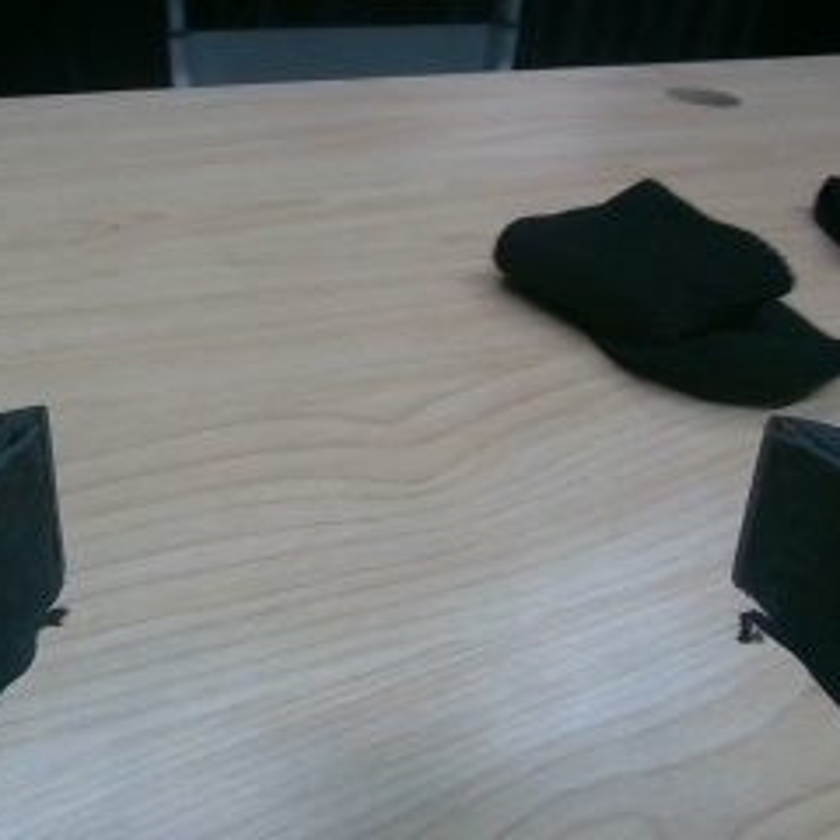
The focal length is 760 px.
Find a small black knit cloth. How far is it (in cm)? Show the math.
Position in the image: (659, 278)
Endpoints: (538, 218), (832, 380)
Span in the image = sqrt((832 - 538)**2 + (380 - 218)**2) = 336 px
True span ~ 10.8 cm
Distance from the camera = focal length * true span / span in the image = 760 * 10.8 / 336 = 24.4 cm
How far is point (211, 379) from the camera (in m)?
0.23
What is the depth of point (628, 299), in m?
0.24
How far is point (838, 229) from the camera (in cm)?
33.2
